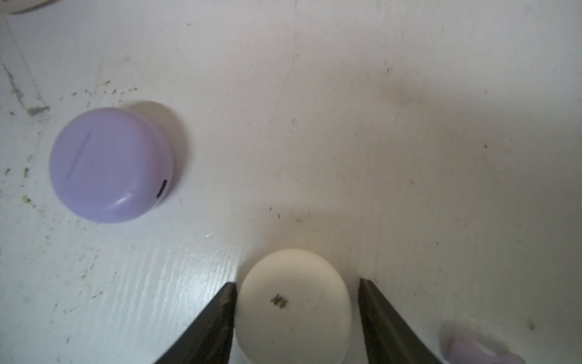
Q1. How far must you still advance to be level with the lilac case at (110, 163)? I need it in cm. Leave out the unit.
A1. 1.7

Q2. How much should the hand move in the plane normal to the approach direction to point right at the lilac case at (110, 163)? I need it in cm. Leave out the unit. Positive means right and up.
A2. (-7.9, 5.4)

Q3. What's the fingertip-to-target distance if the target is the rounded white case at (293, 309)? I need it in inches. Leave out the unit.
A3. 0.6

